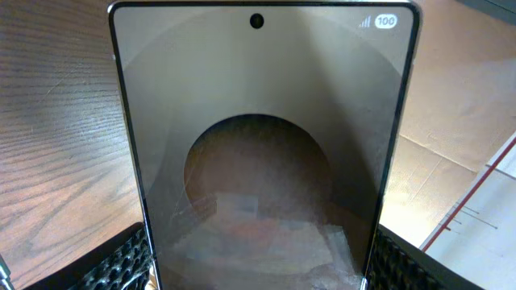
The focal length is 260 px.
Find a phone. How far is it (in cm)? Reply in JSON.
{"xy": [264, 83], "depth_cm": 6.6}
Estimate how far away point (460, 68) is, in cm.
79.0
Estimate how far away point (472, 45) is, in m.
0.77
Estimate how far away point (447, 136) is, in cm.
84.3
